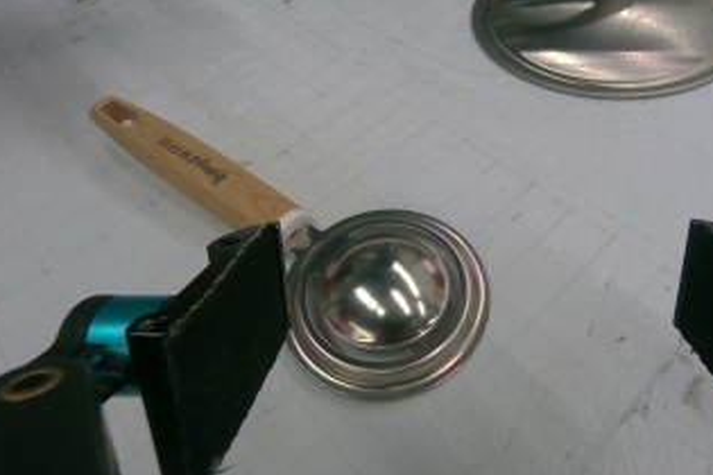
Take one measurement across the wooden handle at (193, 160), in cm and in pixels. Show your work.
Physical size ≈ 2.0 cm
Edges: (177, 187), (204, 145)
Size in the image = √((204 − 177)² + (187 − 145)²) = 50 px
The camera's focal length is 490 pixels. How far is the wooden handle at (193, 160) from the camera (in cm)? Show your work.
Depth = focal length × physical size / size in the image = 490 × 2.0 / 50 = 19.6 cm
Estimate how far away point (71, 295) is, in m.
0.191
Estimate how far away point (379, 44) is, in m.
0.271
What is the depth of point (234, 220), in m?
0.187
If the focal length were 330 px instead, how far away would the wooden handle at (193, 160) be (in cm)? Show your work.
Depth = focal length × physical size / size in the image = 330 × 2.0 / 50 = 13.2 cm
